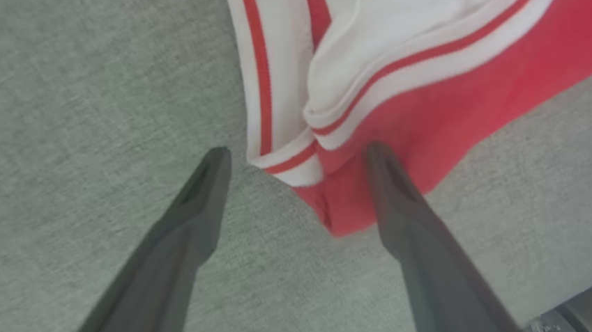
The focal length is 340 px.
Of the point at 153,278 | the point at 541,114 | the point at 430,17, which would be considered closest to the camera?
the point at 153,278

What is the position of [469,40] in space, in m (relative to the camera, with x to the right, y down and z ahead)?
(0.054, -0.039, 0.099)

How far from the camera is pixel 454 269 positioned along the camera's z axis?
6.5 cm

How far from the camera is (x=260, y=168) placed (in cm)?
12.0

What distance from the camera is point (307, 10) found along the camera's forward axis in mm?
98

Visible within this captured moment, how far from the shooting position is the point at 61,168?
116mm

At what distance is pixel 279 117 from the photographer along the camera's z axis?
0.358 feet

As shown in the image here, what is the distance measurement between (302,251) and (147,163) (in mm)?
65

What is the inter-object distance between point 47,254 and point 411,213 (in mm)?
127

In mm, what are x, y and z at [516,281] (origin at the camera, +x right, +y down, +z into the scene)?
(106, 56, 160)

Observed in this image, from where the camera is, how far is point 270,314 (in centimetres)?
14.8

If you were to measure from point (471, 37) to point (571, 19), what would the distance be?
4.0 centimetres

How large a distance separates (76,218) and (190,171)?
1.71 inches

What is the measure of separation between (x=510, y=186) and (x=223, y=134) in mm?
115

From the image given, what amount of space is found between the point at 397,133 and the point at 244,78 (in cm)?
5.4

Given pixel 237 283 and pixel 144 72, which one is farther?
pixel 237 283

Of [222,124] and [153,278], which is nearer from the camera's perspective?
[153,278]

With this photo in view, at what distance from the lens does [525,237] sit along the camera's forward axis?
148 mm

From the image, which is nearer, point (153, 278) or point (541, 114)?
point (153, 278)

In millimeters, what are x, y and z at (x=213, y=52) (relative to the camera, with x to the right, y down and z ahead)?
(-25, -35, 104)

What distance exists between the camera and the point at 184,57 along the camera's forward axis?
10.4cm

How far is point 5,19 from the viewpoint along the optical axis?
0.322 feet

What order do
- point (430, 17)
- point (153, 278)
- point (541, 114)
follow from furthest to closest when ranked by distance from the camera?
1. point (541, 114)
2. point (430, 17)
3. point (153, 278)
